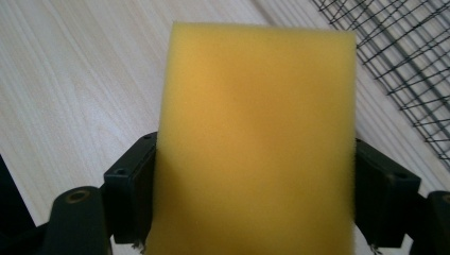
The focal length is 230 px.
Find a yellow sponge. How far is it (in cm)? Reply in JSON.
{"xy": [257, 138], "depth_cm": 7.4}
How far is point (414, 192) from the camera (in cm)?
6.3
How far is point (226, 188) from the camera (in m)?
0.074
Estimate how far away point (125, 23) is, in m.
0.179
